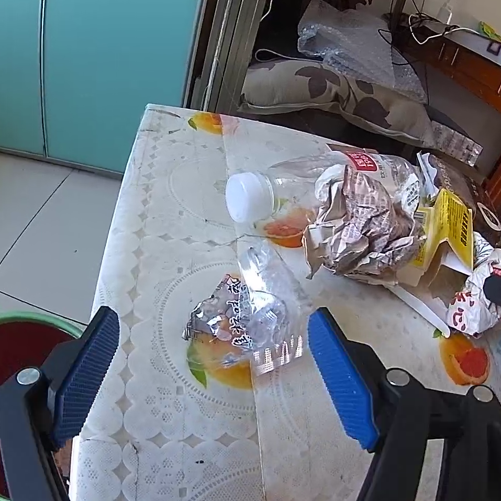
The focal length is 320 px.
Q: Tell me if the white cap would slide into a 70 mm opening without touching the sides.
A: Yep.
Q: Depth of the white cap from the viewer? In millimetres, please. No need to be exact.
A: Approximately 191 mm.
